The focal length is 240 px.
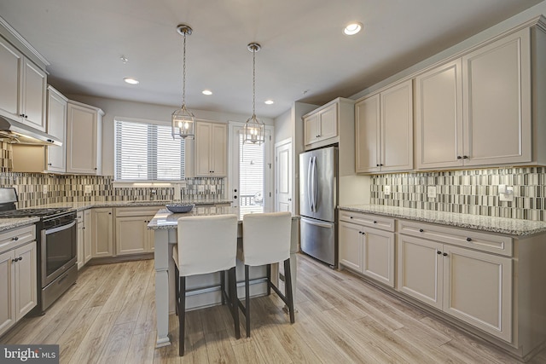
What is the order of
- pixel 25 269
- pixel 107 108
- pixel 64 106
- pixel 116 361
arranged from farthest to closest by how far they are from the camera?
pixel 107 108, pixel 64 106, pixel 25 269, pixel 116 361

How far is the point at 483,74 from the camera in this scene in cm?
210

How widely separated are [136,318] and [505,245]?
3.06 m

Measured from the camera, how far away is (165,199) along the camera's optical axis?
4.46m

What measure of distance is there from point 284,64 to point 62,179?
3.82m

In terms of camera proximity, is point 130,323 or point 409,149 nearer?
point 130,323

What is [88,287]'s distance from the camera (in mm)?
2889

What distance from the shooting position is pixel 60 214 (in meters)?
2.58

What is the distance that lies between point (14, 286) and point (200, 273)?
1521mm

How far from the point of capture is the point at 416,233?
237 centimetres

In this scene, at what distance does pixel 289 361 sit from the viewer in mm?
1701

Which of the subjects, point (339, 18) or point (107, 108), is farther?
point (107, 108)

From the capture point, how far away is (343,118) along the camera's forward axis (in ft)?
11.4

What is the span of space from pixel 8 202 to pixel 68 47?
1.78m

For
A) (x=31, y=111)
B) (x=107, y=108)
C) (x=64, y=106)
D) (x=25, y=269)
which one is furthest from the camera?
(x=107, y=108)

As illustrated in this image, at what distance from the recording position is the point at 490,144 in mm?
2062

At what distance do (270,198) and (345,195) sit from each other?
6.71ft

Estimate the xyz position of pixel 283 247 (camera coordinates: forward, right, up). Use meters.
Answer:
(2.13, 0.09, -0.57)

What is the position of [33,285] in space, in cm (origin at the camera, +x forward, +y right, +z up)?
(221, -217, -93)

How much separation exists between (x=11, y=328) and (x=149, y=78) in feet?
9.85

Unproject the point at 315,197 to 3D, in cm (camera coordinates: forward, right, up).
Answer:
(372, 64, -23)

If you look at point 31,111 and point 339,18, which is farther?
point 31,111

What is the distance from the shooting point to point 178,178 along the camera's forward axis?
15.0 feet
